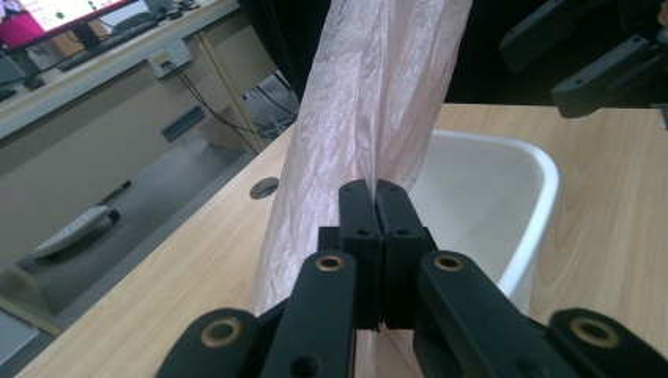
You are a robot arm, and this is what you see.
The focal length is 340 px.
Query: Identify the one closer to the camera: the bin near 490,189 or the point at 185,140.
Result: The bin near 490,189
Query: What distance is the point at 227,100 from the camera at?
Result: Approximately 5.5 feet
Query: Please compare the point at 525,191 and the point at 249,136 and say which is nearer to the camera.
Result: The point at 525,191
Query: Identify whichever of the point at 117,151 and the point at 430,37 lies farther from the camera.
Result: The point at 117,151
